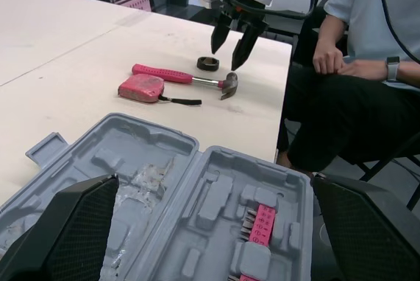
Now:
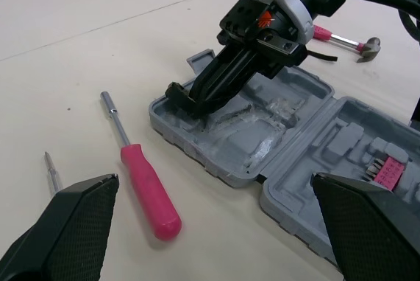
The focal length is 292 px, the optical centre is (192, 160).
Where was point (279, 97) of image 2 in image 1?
[145, 165]
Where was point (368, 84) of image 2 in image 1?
[234, 121]
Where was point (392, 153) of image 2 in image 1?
[261, 199]
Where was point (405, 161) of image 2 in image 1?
[275, 205]
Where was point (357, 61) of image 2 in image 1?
[220, 99]
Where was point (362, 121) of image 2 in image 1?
[231, 167]
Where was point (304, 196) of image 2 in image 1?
out of view
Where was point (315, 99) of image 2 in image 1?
[181, 159]
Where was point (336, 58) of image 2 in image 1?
[200, 101]
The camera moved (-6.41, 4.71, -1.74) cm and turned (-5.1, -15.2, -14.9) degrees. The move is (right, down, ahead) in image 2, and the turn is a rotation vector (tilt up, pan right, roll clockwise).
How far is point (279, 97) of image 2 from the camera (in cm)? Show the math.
Match in image 1: (145, 165)
Lens distortion: small
Without the rotation = (145, 165) rotated by (5.1, 15.2, 14.9) degrees = (226, 137)
Shift in x = 226 - 279 = -53 px
Pixels from centre = 226 - 192 = 34 px
Depth = (focal length · move right - pixels from centre · move ahead) / shift = (292 · (-6.41) - 34 · (-1.74)) / (-53) = (-1871.72 - (-59.16)) / (-53) = -1812.56 / (-53) = 34.2 cm
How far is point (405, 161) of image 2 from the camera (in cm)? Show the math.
Match in image 1: (275, 205)
Lens distortion: too large to triangulate
Depth ≈ 27.4 cm
